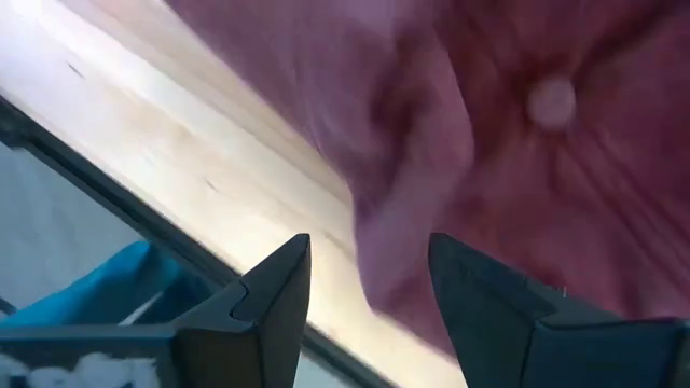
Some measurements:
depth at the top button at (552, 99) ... 13.6 cm
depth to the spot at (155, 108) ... 17.7 cm
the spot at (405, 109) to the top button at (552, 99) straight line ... 5.7 cm
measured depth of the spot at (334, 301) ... 18.6 cm
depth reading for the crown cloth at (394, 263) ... 15.1 cm
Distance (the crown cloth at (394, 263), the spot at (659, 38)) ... 12.4 cm
